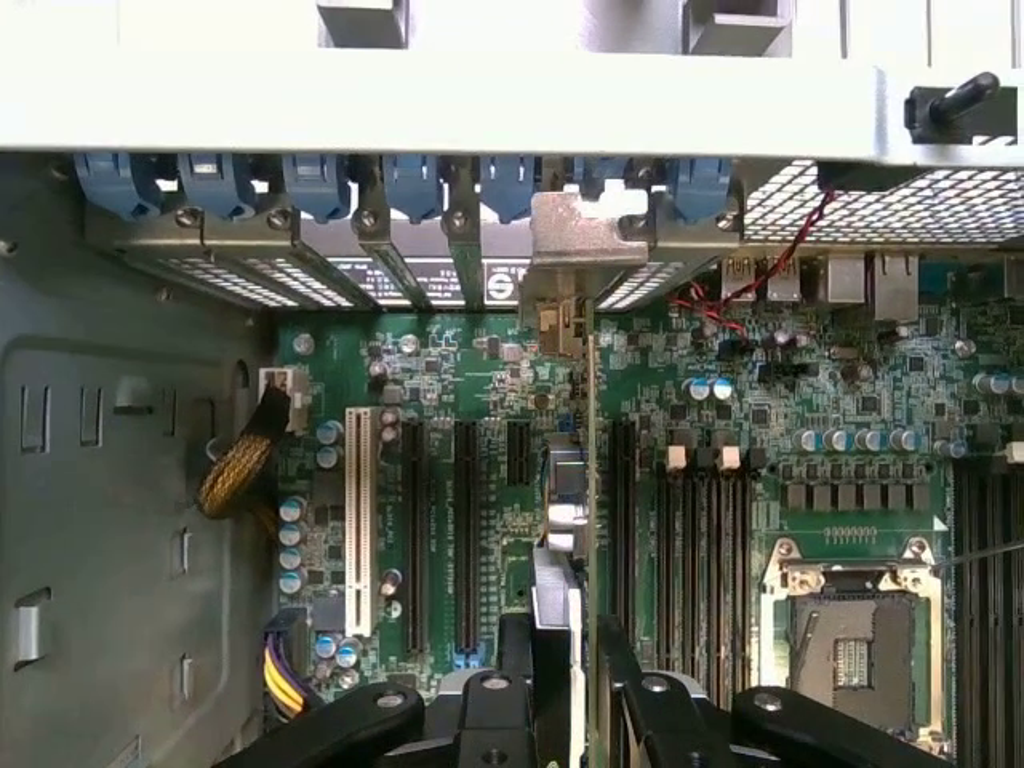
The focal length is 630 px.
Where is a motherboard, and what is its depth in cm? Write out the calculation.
Location: (797, 463)
Edges: (280, 510), (1000, 510)
Apparent size = 1000 - 280 = 720 px
True size ~ 29.0 cm
Distance = focal length * true size / apparent size = 630 * 29.0 / 720 = 25.4 cm
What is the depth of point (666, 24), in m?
0.28
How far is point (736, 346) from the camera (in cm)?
25.0
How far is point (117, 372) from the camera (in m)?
0.15
